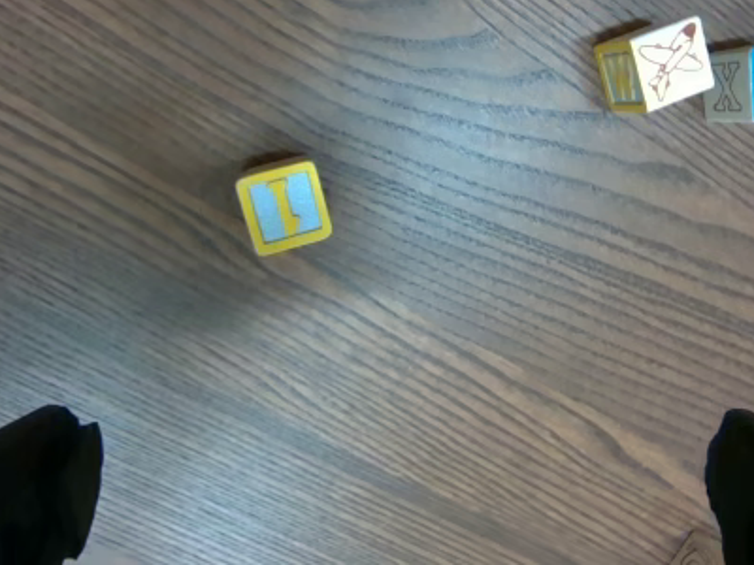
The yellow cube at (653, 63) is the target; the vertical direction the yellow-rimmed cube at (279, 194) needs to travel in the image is up.
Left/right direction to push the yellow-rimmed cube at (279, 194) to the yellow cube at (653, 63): right.
